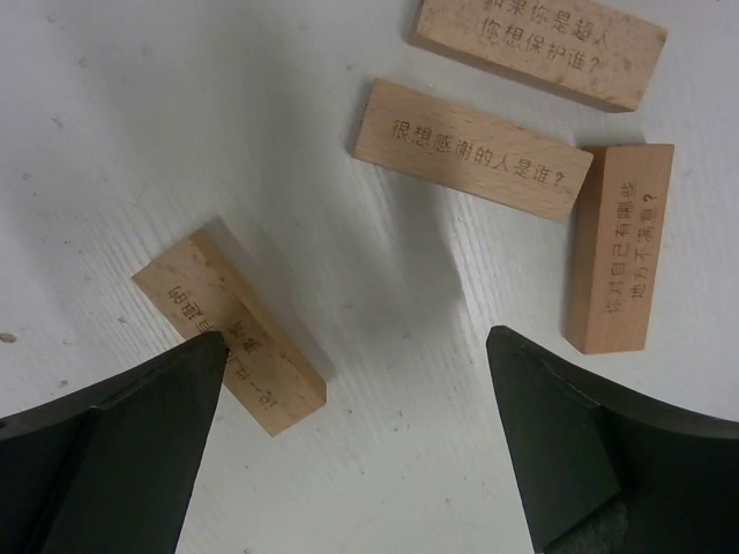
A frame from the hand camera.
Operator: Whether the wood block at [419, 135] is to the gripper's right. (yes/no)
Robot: Yes
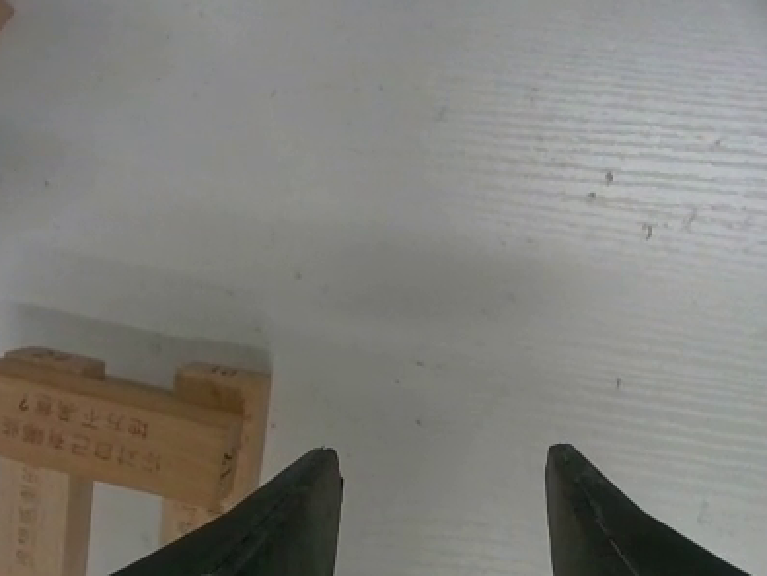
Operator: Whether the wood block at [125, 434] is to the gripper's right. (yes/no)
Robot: No
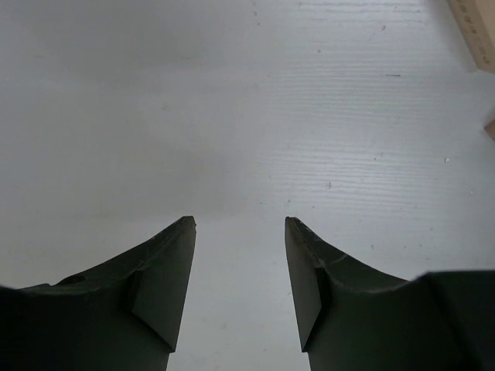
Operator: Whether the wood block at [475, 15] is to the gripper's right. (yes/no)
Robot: Yes
